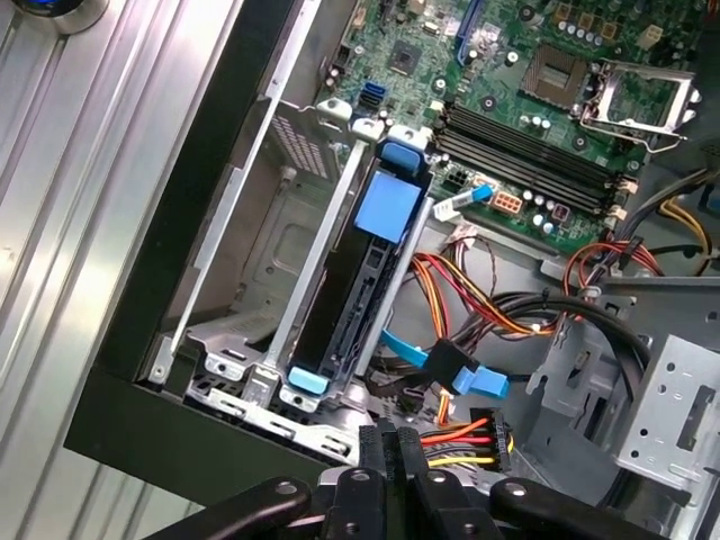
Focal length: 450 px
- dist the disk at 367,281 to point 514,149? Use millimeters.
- Just about 198mm.
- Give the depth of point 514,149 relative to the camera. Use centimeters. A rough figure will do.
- 33cm.
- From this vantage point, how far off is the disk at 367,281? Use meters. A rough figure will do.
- About 0.20m.
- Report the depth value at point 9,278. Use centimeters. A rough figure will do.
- 35cm or so.
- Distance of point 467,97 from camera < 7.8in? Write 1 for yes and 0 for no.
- 0
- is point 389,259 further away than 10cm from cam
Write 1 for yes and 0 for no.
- 1
